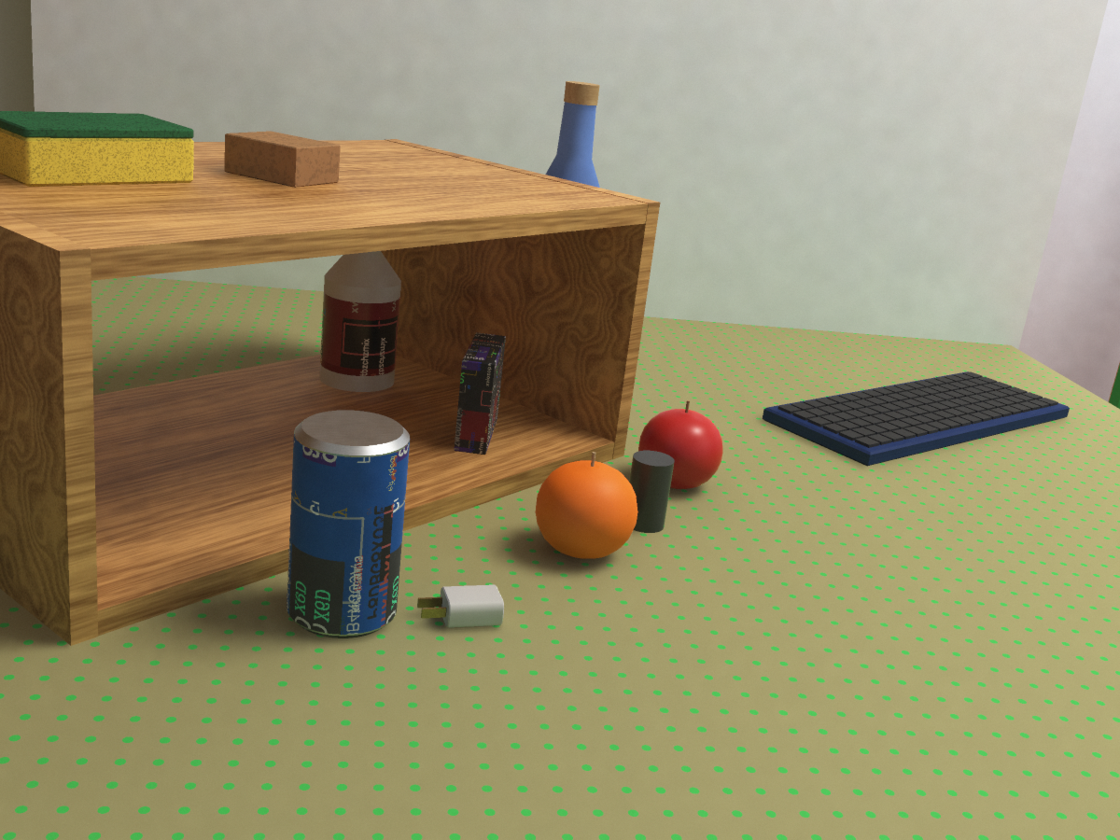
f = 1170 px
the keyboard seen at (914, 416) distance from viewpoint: 1.173 metres
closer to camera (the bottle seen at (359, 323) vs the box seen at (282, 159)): The box
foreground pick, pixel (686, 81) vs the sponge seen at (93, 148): The sponge seen at (93, 148)
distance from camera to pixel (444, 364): 1.127 metres
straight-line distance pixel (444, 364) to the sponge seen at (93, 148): 0.447 metres
